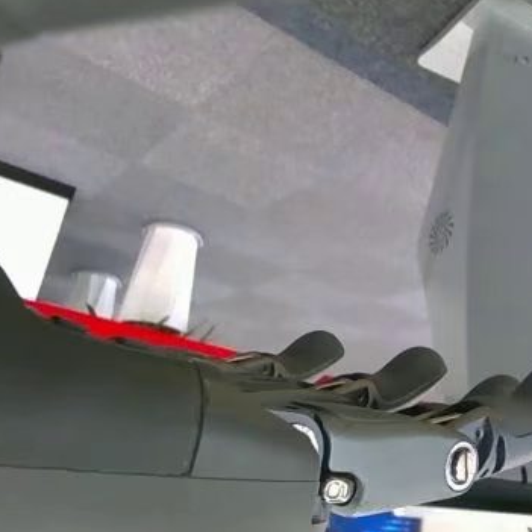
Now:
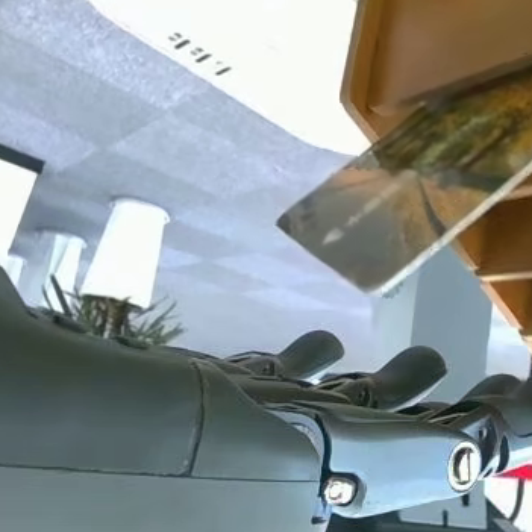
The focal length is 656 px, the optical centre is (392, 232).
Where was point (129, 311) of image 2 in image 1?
[166, 334]
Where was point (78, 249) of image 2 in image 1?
[113, 290]
